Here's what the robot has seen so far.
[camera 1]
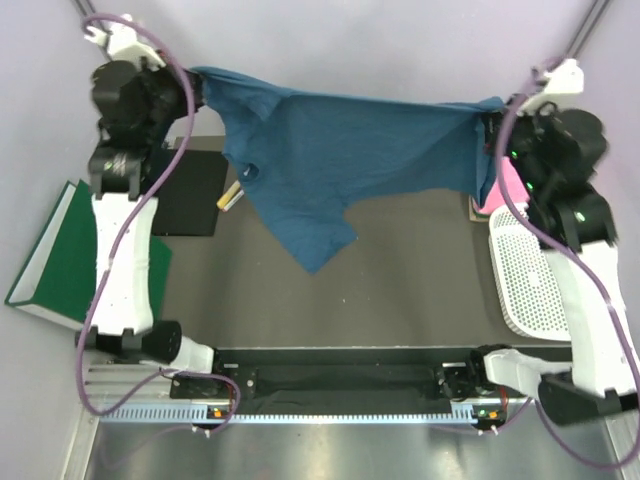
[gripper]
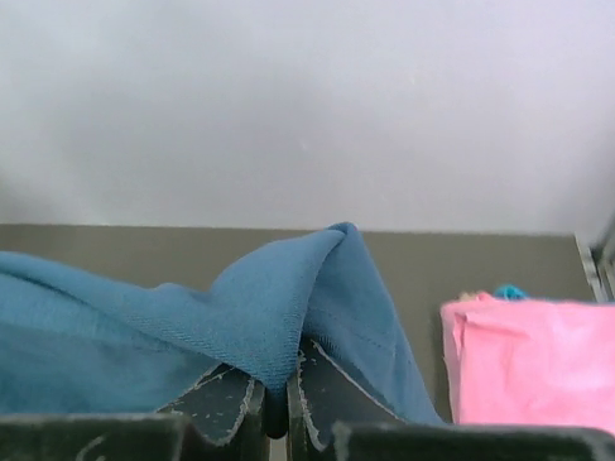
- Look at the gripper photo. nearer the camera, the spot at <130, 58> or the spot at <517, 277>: the spot at <130, 58>
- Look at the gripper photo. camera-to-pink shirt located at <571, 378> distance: 508 mm
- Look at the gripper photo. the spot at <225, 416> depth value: 74 mm
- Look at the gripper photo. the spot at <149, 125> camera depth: 642 mm
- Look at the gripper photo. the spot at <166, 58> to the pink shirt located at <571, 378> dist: 558 mm
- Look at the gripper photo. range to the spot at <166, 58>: 566 mm
